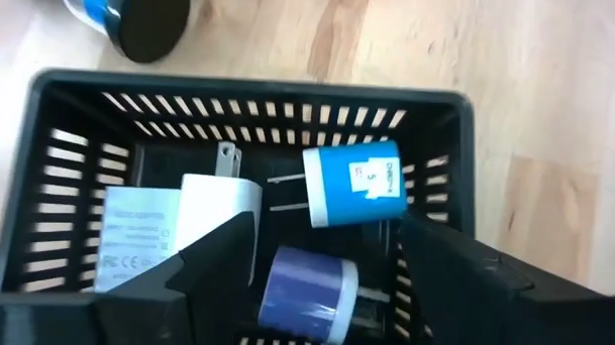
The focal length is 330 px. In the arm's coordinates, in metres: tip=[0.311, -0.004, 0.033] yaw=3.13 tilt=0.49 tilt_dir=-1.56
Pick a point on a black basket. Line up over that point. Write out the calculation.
Black basket: at (448, 133)
Going straight down, the gripper lands at: (326, 222)
Offset right in the picture ≈ 0.043 m
Offset up in the picture ≈ 0.030 m
Picture right, in the arm's axes = (cos(yaw), sin(yaw)) = (cos(3.13), sin(3.13)) = (-1.000, 0.012)
Picture up, in the arm's axes = (-sin(yaw), cos(yaw)) = (-0.012, -1.000)
Move = offset right × picture right + offset up × picture up = 0.043 × (-1.000, 0.012) + 0.030 × (-0.012, -1.000) = (-0.043, -0.029) m
Target = tip + move = (0.311, -0.004) + (-0.043, -0.029) = (0.268, -0.033) m
Distance to move = √((-0.043)² + (-0.029)²) = 0.052 m
Lined up already (within 0.02 m)? 0.052 ≥ 0.02, so no
